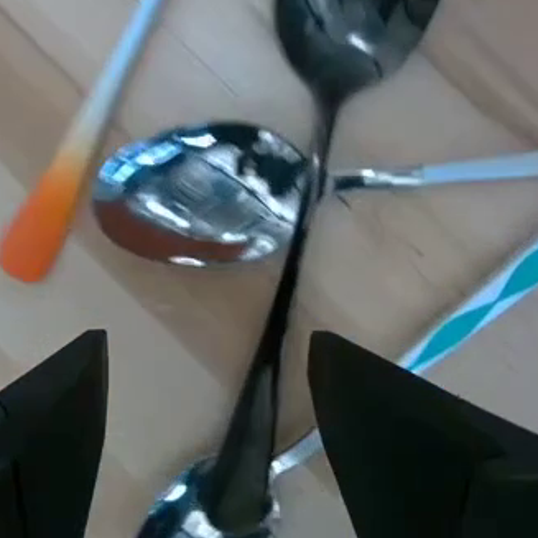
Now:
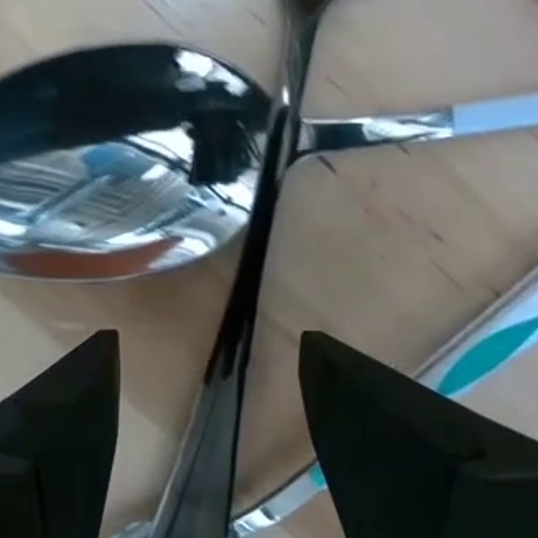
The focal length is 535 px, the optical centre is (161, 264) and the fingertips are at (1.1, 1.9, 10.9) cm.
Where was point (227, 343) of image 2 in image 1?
[270, 330]
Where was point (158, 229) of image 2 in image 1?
[243, 232]
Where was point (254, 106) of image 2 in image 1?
[298, 163]
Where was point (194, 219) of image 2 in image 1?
[262, 227]
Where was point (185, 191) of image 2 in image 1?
[257, 209]
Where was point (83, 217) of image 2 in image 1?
[210, 220]
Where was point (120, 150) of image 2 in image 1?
[226, 180]
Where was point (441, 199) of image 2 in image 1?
[419, 226]
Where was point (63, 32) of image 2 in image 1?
[176, 115]
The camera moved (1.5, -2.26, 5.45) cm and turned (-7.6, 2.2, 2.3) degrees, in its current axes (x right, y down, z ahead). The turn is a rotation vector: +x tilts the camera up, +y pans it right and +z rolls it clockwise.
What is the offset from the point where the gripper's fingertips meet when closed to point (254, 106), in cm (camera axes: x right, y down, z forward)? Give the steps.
Same point in image 1: (298, 163)
Lens distortion: small
With the camera's turn undone = (298, 163) rotated by (7.6, -2.2, -2.3) degrees = (275, 83)
Parallax in y = 83 − 106 = -23 px
Pixels from centre = 83 − 264 = -181 px
Depth = (focal length × move down − pixels from centre × move ahead) ÷ parallax = (535 × (-2.26) − (-181) × 5.45) ÷ (-23) = (-1209.1 − (-986.45)) ÷ (-23) = -222.65 ÷ (-23) = 9.7 cm
Right of the camera = (x − centre x) × depth ÷ focal length = (254 − 161) × 9.7 ÷ 535 = 1.7 cm
Down from the camera = (y − centre y) × depth ÷ focal length = (106 − 264) × 9.7 ÷ 535 = -2.9 cm
Offset = (right, down, depth) − fingertips = (1.7, -2.9, 9.7) − (1.1, 1.9, 10.9) = (0.6, -4.8, -1.2) cm
Between the fingers? no
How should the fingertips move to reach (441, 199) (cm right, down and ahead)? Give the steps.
Same point in image 1: (419, 226)
Lens distortion: small
With the camera's turn undone = (419, 226) rotated by (7.6, -2.2, -2.3) degrees = (396, 145)
Parallax in y = 145 − 199 = -54 px
Pixels from centre = 145 − 264 = -119 px
Depth = (focal length × move down − pixels from centre × move ahead) ÷ parallax = (535 × (-2.26) − (-119) × 5.45) ÷ (-54) = (-1209.1 − (-648.55)) ÷ (-54) = -560.55 ÷ (-54) = 10.4 cm
Right of the camera = (x − centre x) × depth ÷ focal length = (441 − 161) × 10.4 ÷ 535 = 5.4 cm
Down from the camera = (y − centre y) × depth ÷ focal length = (199 − 264) × 10.4 ÷ 535 = -1.3 cm
Offset = (right, down, depth) − fingertips = (5.4, -1.3, 10.4) − (1.1, 1.9, 10.9) = (4.3, -3.2, -0.5) cm
Between the fingers? no
